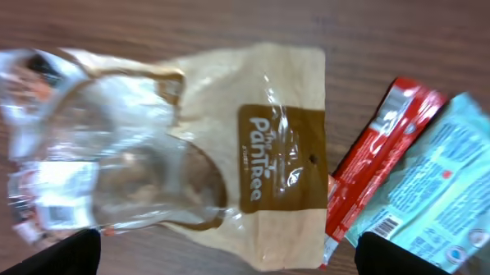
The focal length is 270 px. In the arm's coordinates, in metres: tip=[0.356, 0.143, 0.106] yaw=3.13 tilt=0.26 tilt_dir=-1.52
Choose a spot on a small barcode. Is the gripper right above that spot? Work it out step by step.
Small barcode: pixel (380, 226)
Going straight down, the gripper lands at: (232, 181)
Offset right in the image ≈ 0.107 m
Offset up in the image ≈ -0.039 m
Image right, in the arm's axes = (cos(yaw), sin(yaw)) = (cos(3.13), sin(3.13)) = (-1.000, 0.012)
Image up, in the arm's axes = (-sin(yaw), cos(yaw)) = (-0.012, -1.000)
Move = offset right · image right + offset up · image up = 0.107 · (-1.000, 0.012) + (-0.039) · (-0.012, -1.000) = (-0.107, 0.040) m
New position = tip + move = (0.356, 0.143) + (-0.107, 0.040) = (0.249, 0.183) m
Length of the move = √((-0.107)² + 0.040²) = 0.114 m
Lined up (within 0.02 m)? 0.114 ≥ 0.02, so no
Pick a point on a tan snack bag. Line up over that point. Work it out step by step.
Tan snack bag: pixel (217, 156)
Going straight down, the gripper lands at: (232, 181)
Offset right in the image ≈ -0.010 m
Offset up in the image ≈ 0.015 m
Image right, in the arm's axes = (cos(yaw), sin(yaw)) = (cos(3.13), sin(3.13)) = (-1.000, 0.012)
Image up, in the arm's axes = (-sin(yaw), cos(yaw)) = (-0.012, -1.000)
Move = offset right · image right + offset up · image up = -0.010 · (-1.000, 0.012) + 0.015 · (-0.012, -1.000) = (0.010, -0.015) m
New position = tip + move = (0.356, 0.143) + (0.010, -0.015) = (0.366, 0.128) m
Length of the move = √(0.010² + (-0.015)²) = 0.018 m
Lined up already (within 0.02 m)? 0.018 < 0.02, so yes
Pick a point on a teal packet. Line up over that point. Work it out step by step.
Teal packet: pixel (438, 189)
Going straight down, the gripper lands at: (232, 181)
Offset right in the image ≈ 0.141 m
Offset up in the image ≈ -0.008 m
Image right, in the arm's axes = (cos(yaw), sin(yaw)) = (cos(3.13), sin(3.13)) = (-1.000, 0.012)
Image up, in the arm's axes = (-sin(yaw), cos(yaw)) = (-0.012, -1.000)
Move = offset right · image right + offset up · image up = 0.141 · (-1.000, 0.012) + (-0.008) · (-0.012, -1.000) = (-0.141, 0.010) m
New position = tip + move = (0.356, 0.143) + (-0.141, 0.010) = (0.215, 0.153) m
Length of the move = √((-0.141)² + 0.010²) = 0.141 m
Lined up already (within 0.02 m)? 0.141 ≥ 0.02, so no
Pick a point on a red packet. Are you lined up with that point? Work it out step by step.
Red packet: pixel (376, 156)
Going straight down, the gripper lands at: (232, 181)
Offset right in the image ≈ 0.102 m
Offset up in the image ≈ 0.012 m
Image right, in the arm's axes = (cos(yaw), sin(yaw)) = (cos(3.13), sin(3.13)) = (-1.000, 0.012)
Image up, in the arm's axes = (-sin(yaw), cos(yaw)) = (-0.012, -1.000)
Move = offset right · image right + offset up · image up = 0.102 · (-1.000, 0.012) + 0.012 · (-0.012, -1.000) = (-0.102, -0.011) m
New position = tip + move = (0.356, 0.143) + (-0.102, -0.011) = (0.254, 0.132) m
Length of the move = √((-0.102)² + (-0.011)²) = 0.103 m
Lined up (within 0.02 m)? 0.103 ≥ 0.02, so no
